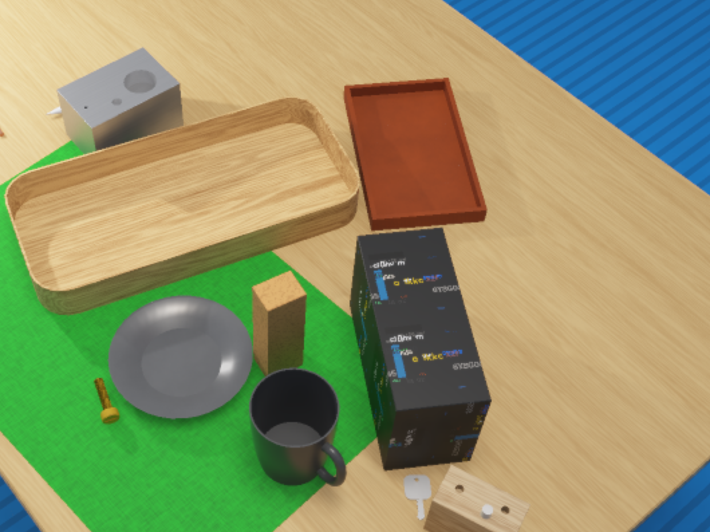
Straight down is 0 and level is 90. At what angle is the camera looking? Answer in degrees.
37
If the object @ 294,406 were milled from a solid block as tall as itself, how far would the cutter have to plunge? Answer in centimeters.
9.3
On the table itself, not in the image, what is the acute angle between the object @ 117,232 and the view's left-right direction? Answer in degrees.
25
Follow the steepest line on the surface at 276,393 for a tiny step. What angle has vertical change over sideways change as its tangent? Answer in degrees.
87
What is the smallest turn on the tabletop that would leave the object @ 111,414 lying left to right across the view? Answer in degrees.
66
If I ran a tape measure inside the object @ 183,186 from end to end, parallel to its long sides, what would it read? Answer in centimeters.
38.8
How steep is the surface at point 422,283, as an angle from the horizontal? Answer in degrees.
0
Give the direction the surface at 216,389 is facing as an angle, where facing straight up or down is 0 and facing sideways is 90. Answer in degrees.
24
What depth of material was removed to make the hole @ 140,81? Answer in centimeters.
2.0
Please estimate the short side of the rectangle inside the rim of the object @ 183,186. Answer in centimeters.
17.9
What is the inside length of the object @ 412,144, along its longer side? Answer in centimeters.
21.1
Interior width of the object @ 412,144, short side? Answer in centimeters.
12.4
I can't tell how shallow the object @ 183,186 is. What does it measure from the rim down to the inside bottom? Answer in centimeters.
4.4
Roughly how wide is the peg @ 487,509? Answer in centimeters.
1.0
